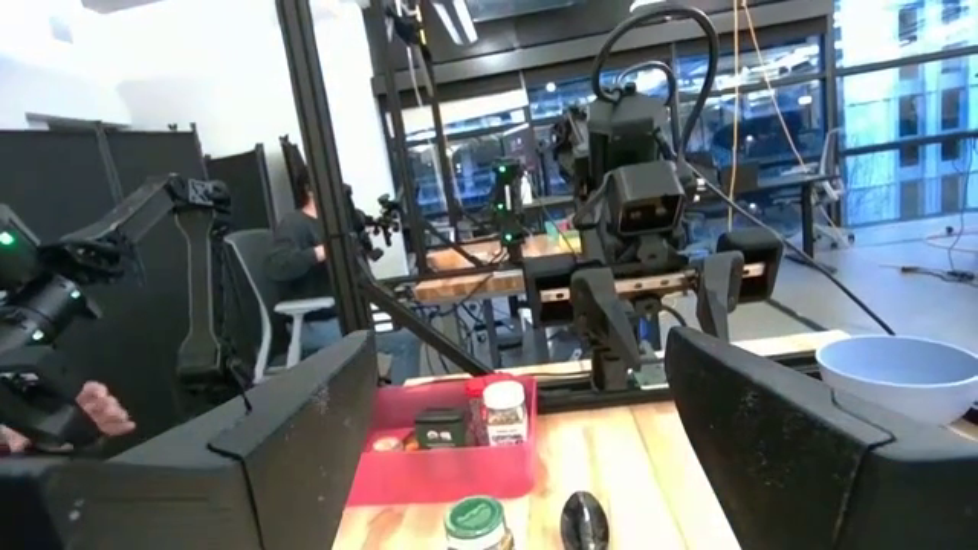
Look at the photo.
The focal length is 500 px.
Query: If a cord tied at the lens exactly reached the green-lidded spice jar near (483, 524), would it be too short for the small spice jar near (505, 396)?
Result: yes
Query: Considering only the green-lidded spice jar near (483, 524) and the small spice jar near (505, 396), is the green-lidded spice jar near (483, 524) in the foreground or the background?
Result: the foreground
